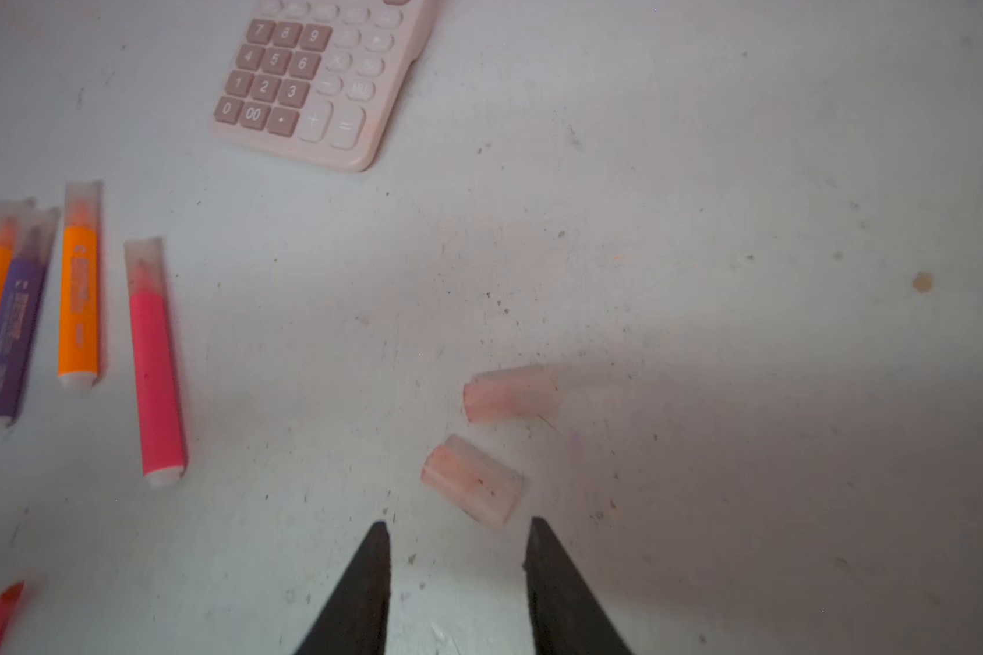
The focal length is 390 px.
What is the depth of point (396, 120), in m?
0.224
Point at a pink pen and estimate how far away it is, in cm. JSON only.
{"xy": [157, 400], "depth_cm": 19.4}
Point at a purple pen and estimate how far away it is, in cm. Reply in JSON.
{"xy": [10, 344], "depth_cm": 23.0}
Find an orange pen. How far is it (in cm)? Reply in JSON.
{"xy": [84, 194], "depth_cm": 26.0}
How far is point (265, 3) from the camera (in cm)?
24.2
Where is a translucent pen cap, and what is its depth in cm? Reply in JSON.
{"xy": [142, 250], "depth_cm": 23.0}
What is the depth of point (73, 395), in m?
0.220
